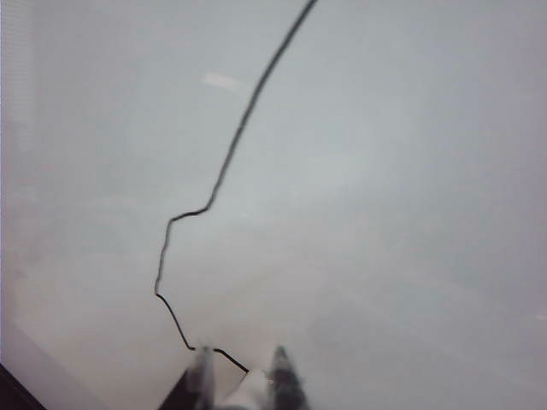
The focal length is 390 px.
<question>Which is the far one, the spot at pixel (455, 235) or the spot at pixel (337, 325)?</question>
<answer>I'd go with the spot at pixel (337, 325).</answer>
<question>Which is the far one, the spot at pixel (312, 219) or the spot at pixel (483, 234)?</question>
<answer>I'd go with the spot at pixel (312, 219).</answer>
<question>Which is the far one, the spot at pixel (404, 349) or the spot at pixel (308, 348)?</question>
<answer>I'd go with the spot at pixel (308, 348).</answer>
